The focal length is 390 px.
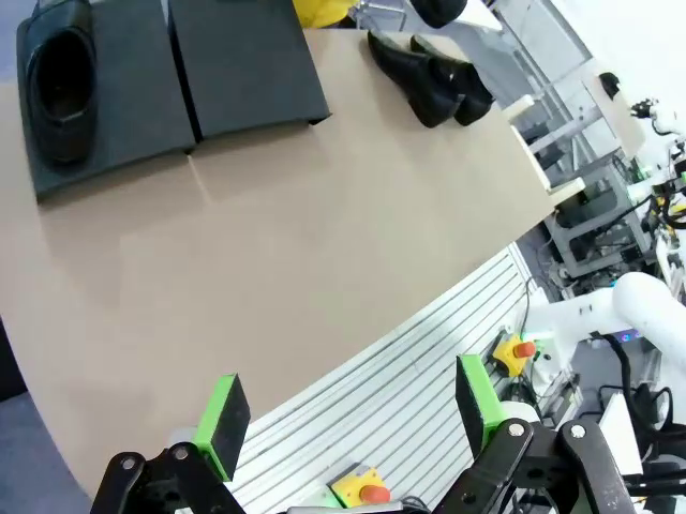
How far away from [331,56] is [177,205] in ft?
1.493

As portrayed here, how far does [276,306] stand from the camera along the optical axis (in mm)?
511

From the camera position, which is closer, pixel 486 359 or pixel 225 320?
pixel 225 320

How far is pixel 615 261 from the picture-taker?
2.242 metres

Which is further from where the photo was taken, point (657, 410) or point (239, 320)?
point (657, 410)

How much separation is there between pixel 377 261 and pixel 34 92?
527 mm

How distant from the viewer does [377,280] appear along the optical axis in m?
0.608

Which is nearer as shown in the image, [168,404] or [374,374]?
[168,404]

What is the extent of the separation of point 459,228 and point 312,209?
31.7 centimetres

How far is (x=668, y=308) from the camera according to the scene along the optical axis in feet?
2.005

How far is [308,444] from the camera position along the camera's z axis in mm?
608

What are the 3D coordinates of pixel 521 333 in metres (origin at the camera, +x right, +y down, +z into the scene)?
(0.463, 0.187, 0.946)

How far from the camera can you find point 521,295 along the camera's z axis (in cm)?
101.1

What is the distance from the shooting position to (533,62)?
336.6 cm

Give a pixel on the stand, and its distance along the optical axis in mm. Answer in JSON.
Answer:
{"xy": [244, 64], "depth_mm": 495}

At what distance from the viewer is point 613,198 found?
221.4 centimetres

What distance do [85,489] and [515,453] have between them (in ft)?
1.508

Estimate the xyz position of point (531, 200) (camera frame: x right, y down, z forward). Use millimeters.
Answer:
(484, -161, 933)
